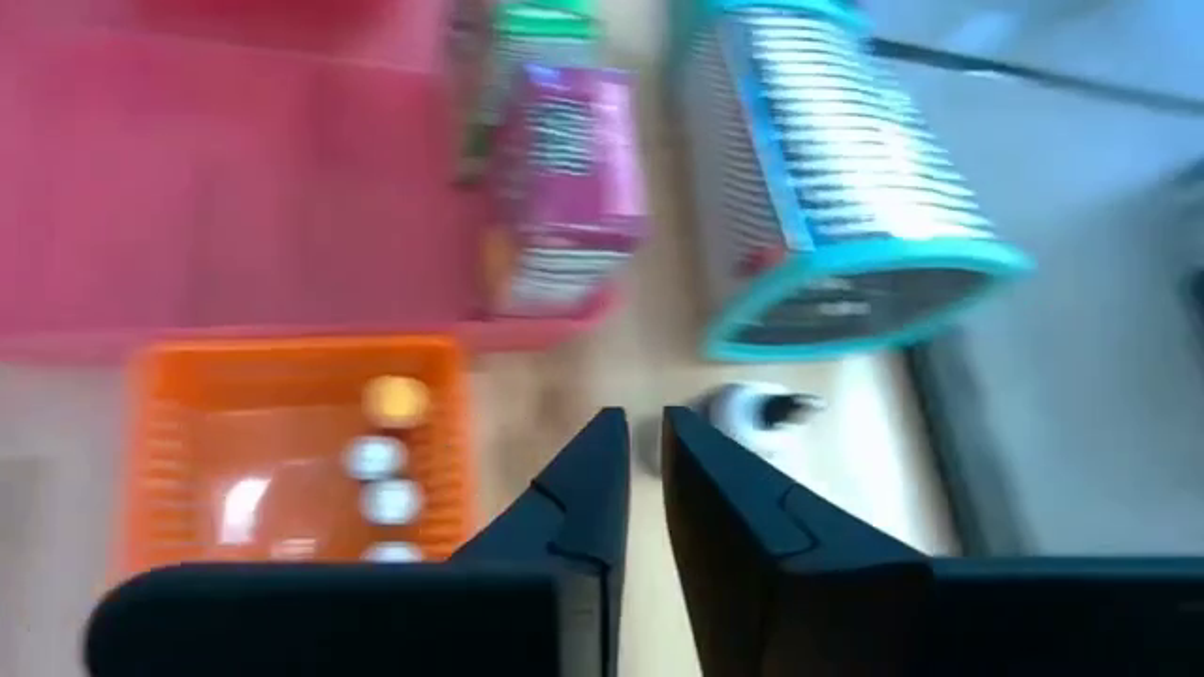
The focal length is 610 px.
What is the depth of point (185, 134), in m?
0.29
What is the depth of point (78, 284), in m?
0.26
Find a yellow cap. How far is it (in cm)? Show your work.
Position in the image: (396, 393)
Opposite edges: (364, 402), (427, 402)
Span in pixels = 427 − 364 = 63 px
Physical span ≈ 2.5 cm
Depth = focal length × physical span ÷ span in pixels = 610 × 2.5 ÷ 63 = 24.2 cm
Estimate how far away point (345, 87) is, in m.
0.33
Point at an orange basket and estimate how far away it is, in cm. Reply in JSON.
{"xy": [239, 491], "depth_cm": 25.4}
